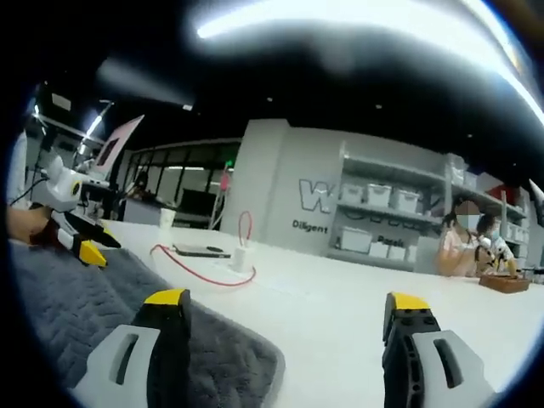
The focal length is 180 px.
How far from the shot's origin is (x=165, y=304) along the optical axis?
7.2cm

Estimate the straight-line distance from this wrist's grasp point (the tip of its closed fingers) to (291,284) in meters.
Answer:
0.275

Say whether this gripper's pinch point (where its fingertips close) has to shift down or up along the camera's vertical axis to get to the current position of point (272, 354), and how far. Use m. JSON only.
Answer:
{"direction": "down", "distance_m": 0.071}

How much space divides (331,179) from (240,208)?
1443 mm

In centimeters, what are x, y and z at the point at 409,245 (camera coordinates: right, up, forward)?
(187.5, -49.6, 215.8)

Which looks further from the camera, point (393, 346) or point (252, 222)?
point (252, 222)

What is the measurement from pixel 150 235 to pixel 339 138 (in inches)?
112.97

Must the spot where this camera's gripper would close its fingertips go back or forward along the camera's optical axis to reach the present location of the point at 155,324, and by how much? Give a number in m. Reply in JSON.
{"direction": "back", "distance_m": 0.072}

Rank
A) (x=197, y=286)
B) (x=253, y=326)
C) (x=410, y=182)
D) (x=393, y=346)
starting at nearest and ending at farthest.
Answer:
(x=393, y=346), (x=253, y=326), (x=197, y=286), (x=410, y=182)

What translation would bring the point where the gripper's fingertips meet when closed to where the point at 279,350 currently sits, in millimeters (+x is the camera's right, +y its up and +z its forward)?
(-14, -74, 3)

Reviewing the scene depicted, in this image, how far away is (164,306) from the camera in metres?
0.070

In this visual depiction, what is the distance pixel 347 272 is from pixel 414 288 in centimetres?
26.2

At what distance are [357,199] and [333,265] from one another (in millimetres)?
1534

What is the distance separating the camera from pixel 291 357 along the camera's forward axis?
13.4 centimetres

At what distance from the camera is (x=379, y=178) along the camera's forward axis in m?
2.311

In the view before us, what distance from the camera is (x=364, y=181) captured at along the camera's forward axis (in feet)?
7.939

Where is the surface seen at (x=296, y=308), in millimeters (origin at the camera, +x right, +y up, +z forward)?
(22, -155, 257)

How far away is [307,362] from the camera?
128 mm

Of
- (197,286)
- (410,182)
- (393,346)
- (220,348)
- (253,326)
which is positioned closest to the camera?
(393,346)

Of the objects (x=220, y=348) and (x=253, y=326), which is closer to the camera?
(x=220, y=348)

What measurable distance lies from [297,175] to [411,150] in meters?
2.032

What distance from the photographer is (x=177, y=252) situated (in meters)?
0.393

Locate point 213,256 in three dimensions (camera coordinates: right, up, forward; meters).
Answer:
(-0.188, -0.122, 0.457)

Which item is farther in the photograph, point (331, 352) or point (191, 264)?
point (191, 264)

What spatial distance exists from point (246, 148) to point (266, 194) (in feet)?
2.941

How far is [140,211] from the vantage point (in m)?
1.683

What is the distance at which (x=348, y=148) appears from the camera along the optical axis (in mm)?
2603
